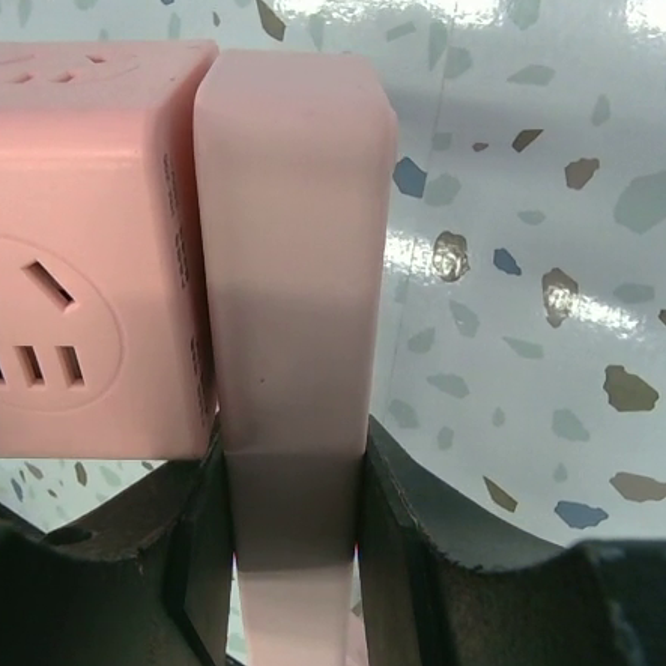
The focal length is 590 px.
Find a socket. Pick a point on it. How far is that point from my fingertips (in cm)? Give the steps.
Where the fingertips would meet: at (296, 426), depth ≈ 14.9 cm
Socket: at (8, 304), depth ≈ 8.4 cm
Forward = object depth - fingertip depth = 8.4 - 14.9 = -6.5 cm
Right of the fingertips ≈ -4.1 cm
Down from the fingertips ≈ -2.5 cm
Straight-line distance = √(forward² + right² + down²) = √((-6.5)² + (-4.1)² + (-2.5)²) = 8.1 cm
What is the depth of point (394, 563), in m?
0.076
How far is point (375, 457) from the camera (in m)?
0.110
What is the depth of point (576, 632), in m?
0.034
